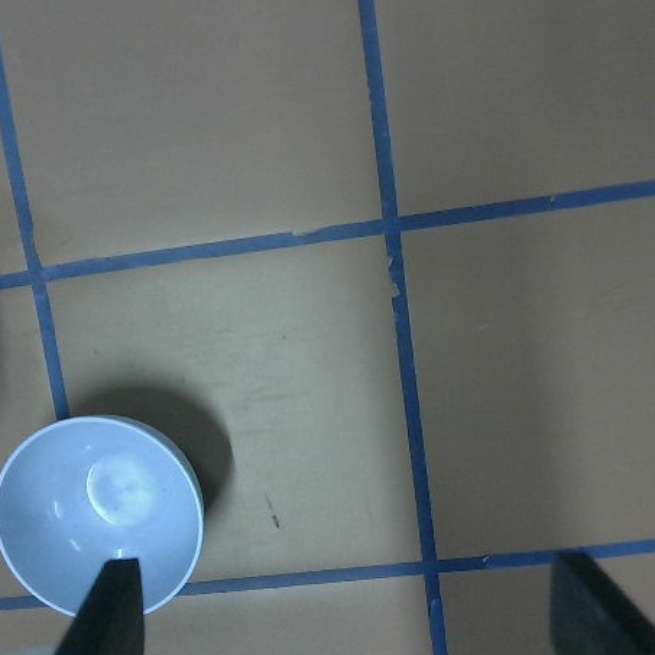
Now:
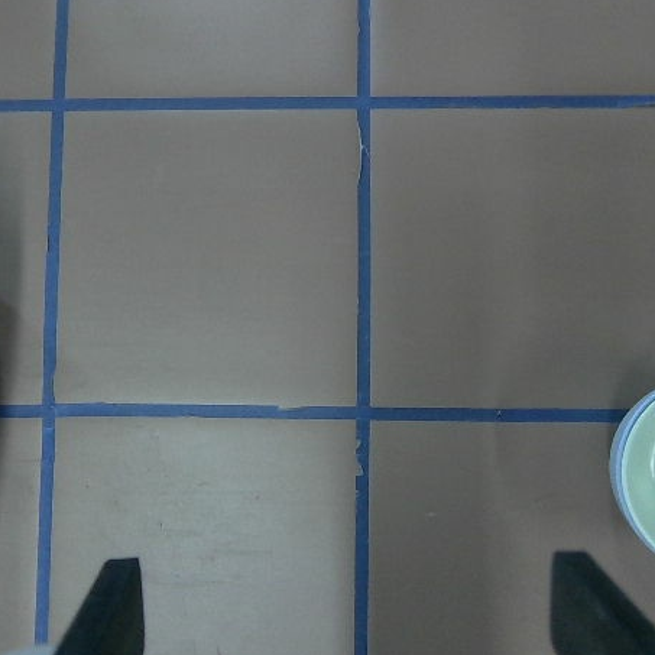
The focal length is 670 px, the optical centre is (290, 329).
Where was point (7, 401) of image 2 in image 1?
out of view
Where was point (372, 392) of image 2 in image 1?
[398, 199]
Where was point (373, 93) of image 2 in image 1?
out of view
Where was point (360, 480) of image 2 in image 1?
[397, 301]
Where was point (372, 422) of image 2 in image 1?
[402, 234]
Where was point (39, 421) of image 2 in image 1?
[29, 289]
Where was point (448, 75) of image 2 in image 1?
out of view
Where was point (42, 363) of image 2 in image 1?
[17, 224]
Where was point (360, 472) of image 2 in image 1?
[396, 292]
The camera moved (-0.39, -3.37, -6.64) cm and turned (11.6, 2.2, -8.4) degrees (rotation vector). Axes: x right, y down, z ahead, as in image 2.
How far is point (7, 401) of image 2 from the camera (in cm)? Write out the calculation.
Match in image 1: out of view, so can't triangulate
Depth ≈ 52.1 cm
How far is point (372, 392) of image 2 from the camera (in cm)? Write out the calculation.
Match in image 1: (398, 199)
Lens distortion: small
Corrected for the turn = (398, 199) rotated by (-11.6, -2.2, 8.4) degrees = (378, 351)
Parallax in y = 351 - 392 = -41 px
Pixels from centre = 351 - 329 = 22 px
Depth = (focal length * move down - pixels from centre * move ahead) / parallax = (670 * (-3.37) - 22 * (-6.64)) / (-41) = (-2257.9 - (-146.08)) / (-41) = -2111.82 / (-41) = 51.5 cm
